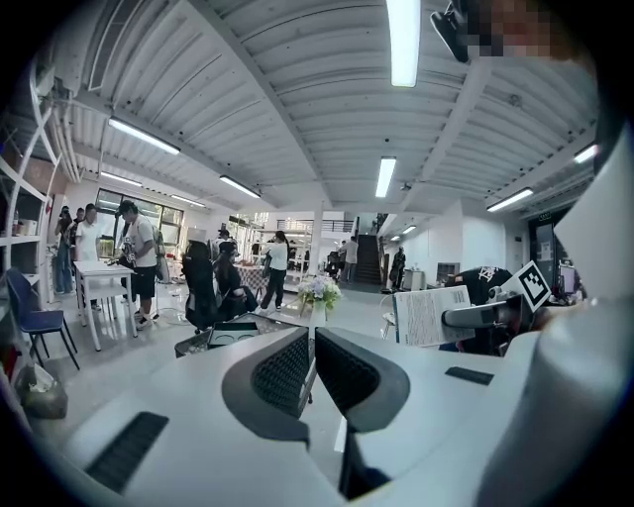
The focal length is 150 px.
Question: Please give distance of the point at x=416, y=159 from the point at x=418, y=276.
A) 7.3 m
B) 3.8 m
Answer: B

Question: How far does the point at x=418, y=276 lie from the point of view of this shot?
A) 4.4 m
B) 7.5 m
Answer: A

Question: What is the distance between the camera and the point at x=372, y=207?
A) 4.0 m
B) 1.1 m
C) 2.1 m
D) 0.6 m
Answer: A

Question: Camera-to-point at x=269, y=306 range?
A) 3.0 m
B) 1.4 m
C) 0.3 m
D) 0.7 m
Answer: A

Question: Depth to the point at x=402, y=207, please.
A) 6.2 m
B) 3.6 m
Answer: B

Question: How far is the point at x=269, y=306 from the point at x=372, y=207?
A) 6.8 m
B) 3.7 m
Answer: B

